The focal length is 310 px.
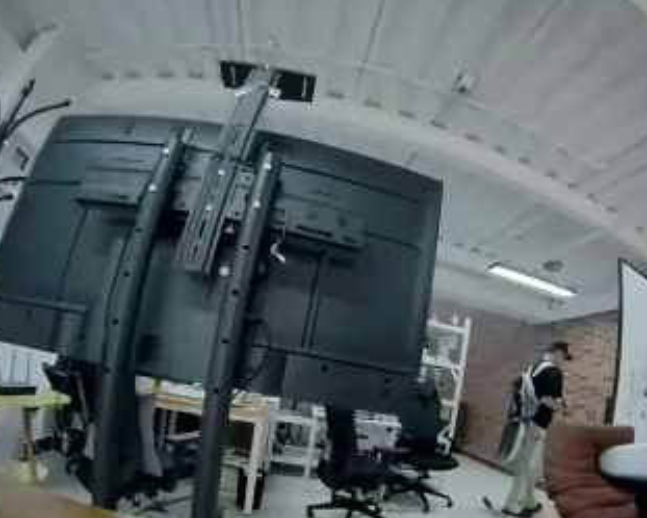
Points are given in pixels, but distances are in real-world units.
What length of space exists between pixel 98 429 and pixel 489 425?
5.031 metres

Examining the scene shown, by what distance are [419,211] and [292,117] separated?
1.717 meters

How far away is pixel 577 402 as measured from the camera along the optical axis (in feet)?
9.451

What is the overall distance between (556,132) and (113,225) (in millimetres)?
2552

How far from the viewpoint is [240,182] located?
70.7 centimetres

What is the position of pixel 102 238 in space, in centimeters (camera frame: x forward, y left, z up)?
(71.0, 52.9, 8.1)

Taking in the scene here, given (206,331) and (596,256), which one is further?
(596,256)

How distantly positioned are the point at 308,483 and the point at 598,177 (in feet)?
11.955

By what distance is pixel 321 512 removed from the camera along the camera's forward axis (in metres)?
1.769

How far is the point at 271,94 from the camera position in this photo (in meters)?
0.812

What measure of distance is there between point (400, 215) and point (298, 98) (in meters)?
0.454

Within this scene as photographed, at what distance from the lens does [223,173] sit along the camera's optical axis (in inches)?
28.05

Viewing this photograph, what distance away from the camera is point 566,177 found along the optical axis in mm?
2263

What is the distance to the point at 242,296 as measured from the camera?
578 millimetres

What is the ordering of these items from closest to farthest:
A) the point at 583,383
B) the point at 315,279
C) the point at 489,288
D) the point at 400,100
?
1. the point at 315,279
2. the point at 400,100
3. the point at 583,383
4. the point at 489,288

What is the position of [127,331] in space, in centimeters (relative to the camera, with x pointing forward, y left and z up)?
(53.5, 37.0, -11.5)

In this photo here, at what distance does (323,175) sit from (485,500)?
3376 mm

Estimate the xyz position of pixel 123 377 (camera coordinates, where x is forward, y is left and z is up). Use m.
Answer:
(0.504, 0.377, -0.195)

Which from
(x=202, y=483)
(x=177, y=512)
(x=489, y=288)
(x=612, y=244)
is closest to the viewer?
(x=202, y=483)

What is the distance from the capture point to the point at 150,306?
0.640 m

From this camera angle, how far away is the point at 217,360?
1.726 ft

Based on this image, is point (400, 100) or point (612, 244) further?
point (612, 244)
